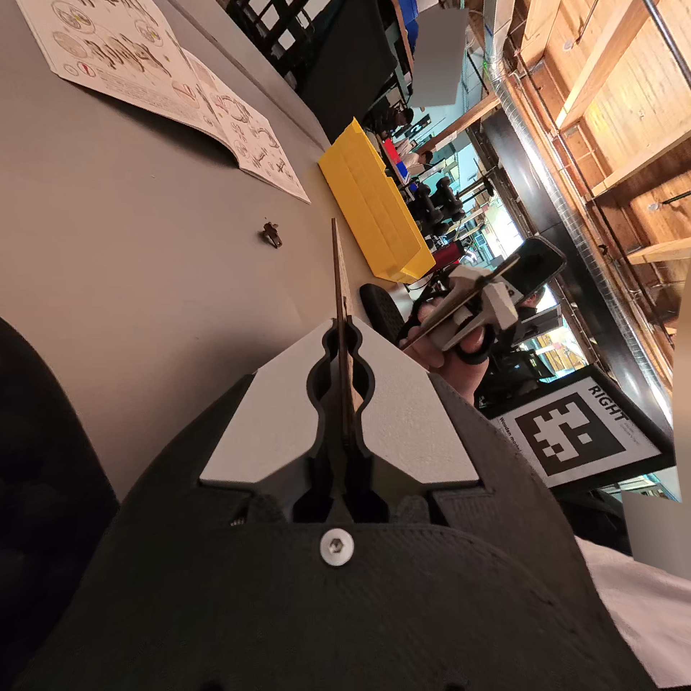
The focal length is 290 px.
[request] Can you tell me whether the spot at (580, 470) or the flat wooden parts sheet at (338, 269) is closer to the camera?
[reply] flat wooden parts sheet at (338, 269)
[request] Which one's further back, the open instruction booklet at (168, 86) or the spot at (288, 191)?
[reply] spot at (288, 191)
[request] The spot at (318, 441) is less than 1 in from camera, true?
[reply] no
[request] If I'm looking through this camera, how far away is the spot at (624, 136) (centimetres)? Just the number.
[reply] 405.5
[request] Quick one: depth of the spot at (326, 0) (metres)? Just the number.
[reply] 3.424
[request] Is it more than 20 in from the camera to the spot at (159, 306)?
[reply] no
